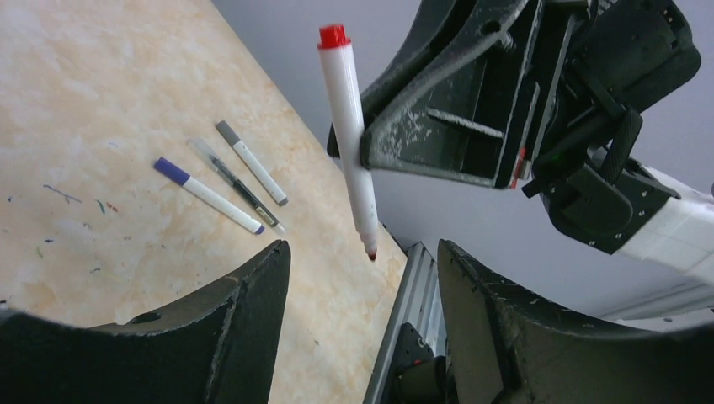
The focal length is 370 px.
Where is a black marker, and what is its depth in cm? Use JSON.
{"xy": [199, 146], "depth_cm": 38.8}
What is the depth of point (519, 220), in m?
0.64
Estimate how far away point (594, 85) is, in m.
0.21
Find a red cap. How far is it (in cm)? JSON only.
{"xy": [333, 37], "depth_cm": 9.9}
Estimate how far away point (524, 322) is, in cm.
6.9
